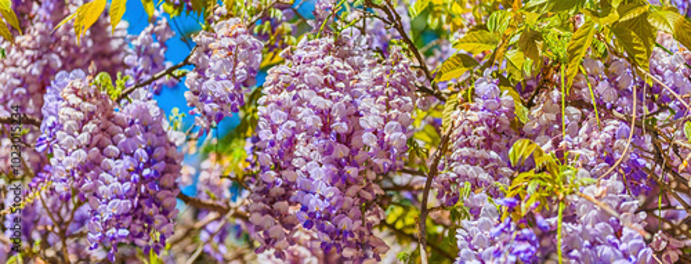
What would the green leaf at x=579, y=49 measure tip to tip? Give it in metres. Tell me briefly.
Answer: Probably 0.060 m.
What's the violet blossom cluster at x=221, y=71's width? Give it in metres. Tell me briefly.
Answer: Approximately 0.077 m.
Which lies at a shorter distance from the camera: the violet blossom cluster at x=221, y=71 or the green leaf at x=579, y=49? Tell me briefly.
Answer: the green leaf
